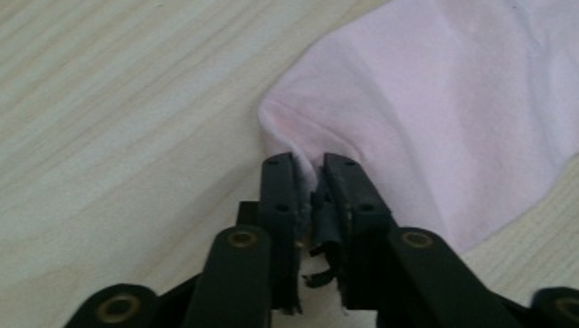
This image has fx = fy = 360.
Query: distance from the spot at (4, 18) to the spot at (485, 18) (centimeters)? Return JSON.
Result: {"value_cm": 16.4}
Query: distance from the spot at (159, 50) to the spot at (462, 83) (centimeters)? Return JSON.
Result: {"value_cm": 10.3}
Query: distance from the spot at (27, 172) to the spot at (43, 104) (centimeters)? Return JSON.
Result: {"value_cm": 2.3}
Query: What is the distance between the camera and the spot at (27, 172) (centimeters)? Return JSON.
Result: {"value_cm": 11.0}
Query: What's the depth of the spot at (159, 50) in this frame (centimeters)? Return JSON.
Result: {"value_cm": 12.0}
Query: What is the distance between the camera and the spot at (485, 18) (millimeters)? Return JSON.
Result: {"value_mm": 123}
